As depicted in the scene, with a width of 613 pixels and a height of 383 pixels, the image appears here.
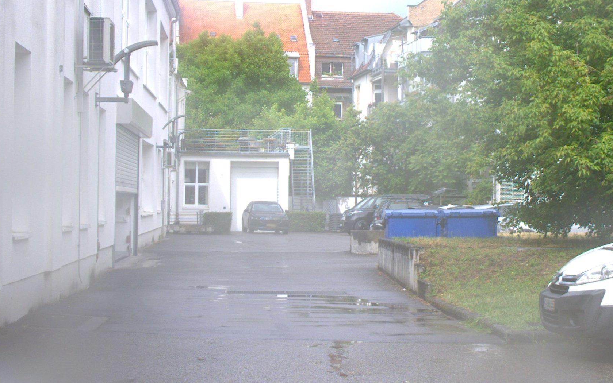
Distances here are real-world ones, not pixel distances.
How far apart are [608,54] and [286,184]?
43054mm

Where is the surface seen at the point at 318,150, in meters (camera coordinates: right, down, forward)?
(0.70, -2.35, 72.14)

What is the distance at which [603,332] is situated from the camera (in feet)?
39.1

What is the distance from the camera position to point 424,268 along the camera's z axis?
71.2ft

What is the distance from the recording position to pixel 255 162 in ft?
211

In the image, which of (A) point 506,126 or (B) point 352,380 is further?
(A) point 506,126

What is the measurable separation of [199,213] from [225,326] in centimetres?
4922

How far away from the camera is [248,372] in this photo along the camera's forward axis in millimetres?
10551

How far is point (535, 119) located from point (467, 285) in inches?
112

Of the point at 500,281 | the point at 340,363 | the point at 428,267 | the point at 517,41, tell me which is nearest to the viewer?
the point at 340,363

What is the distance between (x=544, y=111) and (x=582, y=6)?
424 cm

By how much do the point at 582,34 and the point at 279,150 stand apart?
53298 millimetres

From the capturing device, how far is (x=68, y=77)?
1715 centimetres

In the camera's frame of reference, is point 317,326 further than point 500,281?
No

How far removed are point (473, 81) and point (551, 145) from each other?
169 inches

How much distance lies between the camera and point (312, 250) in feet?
113

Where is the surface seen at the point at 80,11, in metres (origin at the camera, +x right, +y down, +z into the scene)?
(-3.44, -2.72, 19.03)

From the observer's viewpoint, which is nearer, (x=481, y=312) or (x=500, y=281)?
(x=481, y=312)

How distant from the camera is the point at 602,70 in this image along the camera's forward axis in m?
20.2

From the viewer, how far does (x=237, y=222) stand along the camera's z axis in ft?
175

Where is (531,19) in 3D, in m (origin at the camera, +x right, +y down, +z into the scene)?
(4.07, -3.09, 22.60)

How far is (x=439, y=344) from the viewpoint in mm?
13263

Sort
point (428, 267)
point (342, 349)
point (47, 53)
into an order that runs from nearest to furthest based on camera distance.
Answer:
point (342, 349) < point (47, 53) < point (428, 267)
